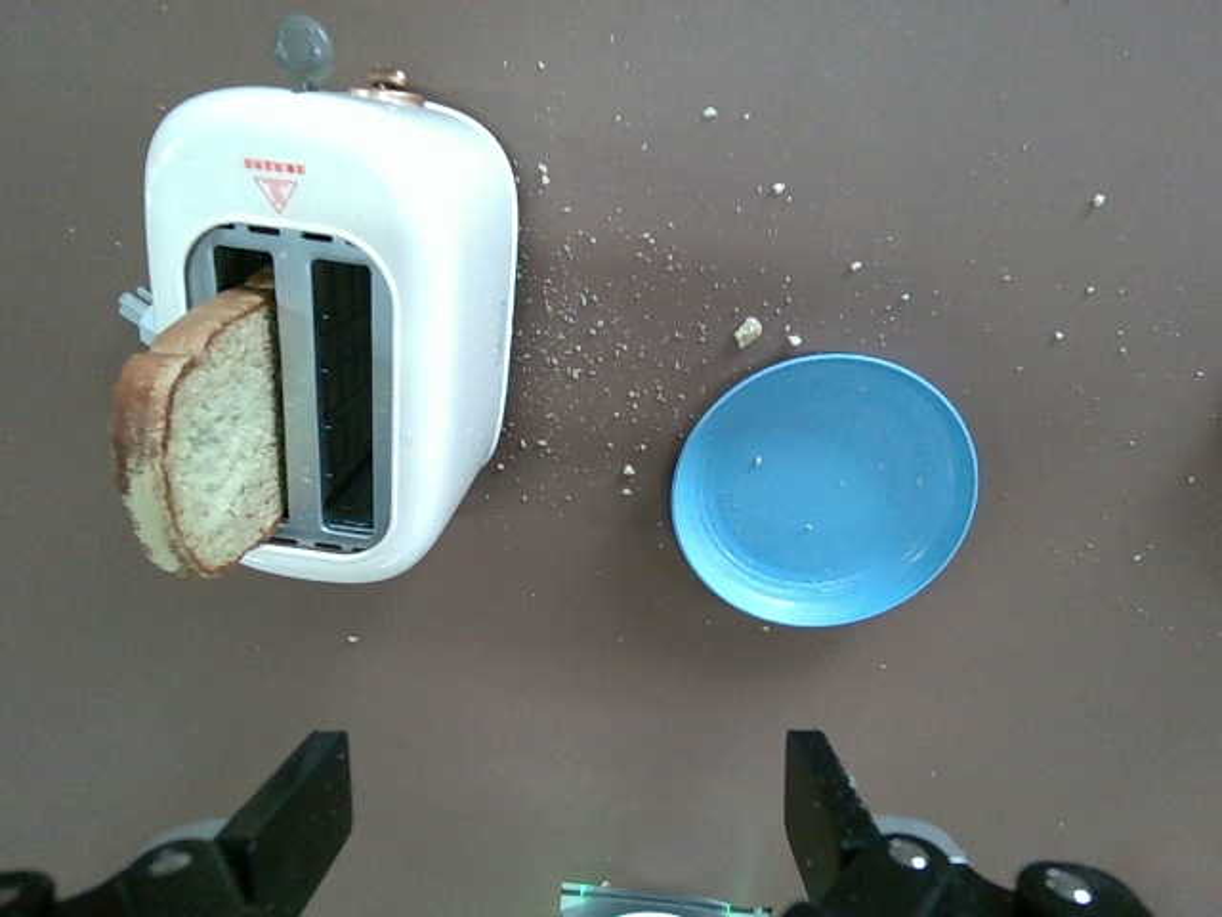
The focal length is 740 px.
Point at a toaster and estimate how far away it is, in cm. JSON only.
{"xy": [430, 289], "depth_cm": 30.9}
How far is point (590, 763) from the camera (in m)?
0.617
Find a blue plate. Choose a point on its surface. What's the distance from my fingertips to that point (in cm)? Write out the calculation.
Where the fingertips would meet: pixel (570, 746), depth ≈ 16.4 cm
Blue plate: pixel (825, 486), depth ≈ 49.9 cm
Ahead = object depth - fingertip depth = 49.9 - 16.4 = 33.5 cm
Right of the fingertips ≈ 15.1 cm
Down from the fingertips ≈ -4.9 cm
Distance = √(ahead² + right² + down²) = √(33.5² + 15.1² + (-4.9)²) = 37.1 cm
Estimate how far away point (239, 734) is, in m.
0.622
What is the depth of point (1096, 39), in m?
0.393
